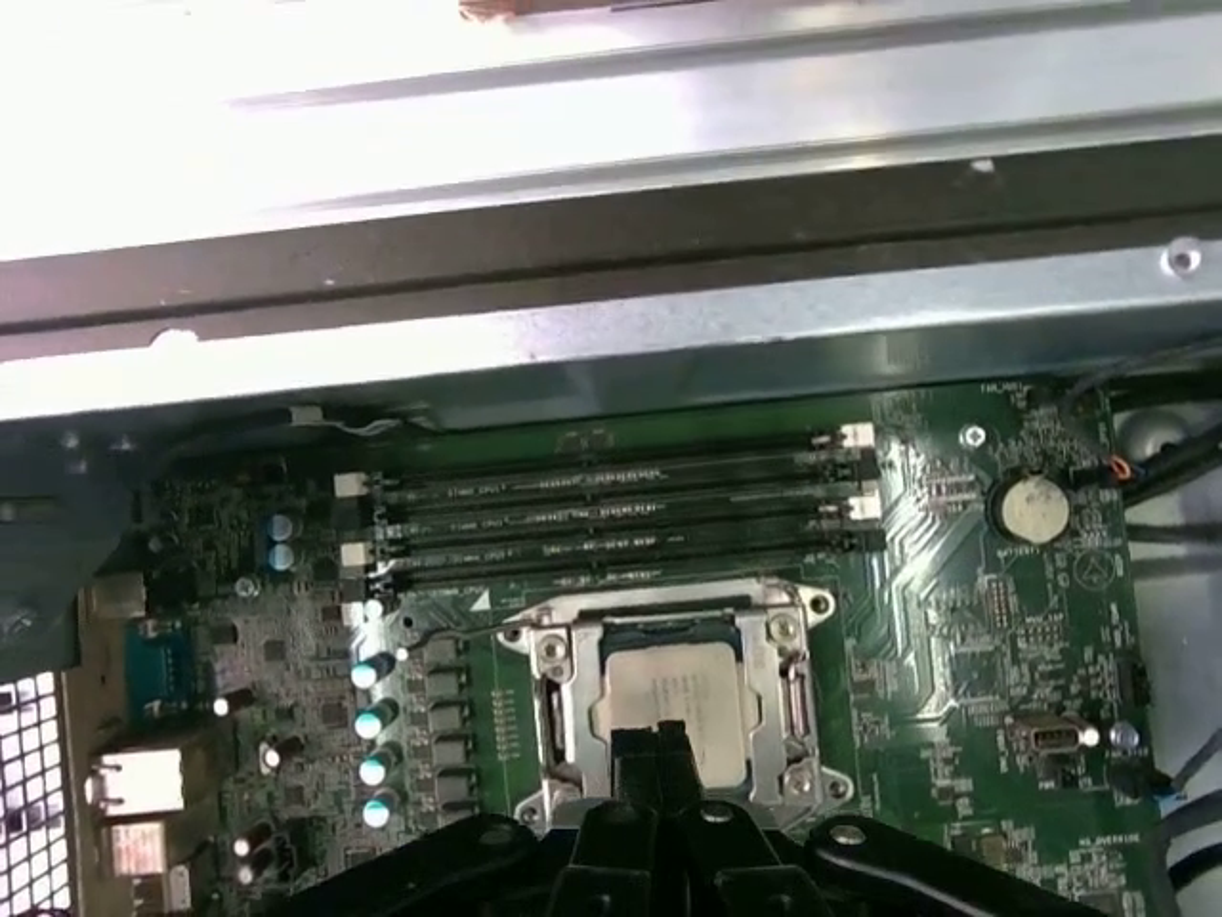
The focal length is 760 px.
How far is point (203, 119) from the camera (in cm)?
26.4
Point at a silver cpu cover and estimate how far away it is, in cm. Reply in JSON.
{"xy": [711, 658], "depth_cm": 22.3}
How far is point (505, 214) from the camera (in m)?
0.085
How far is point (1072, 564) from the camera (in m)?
0.229
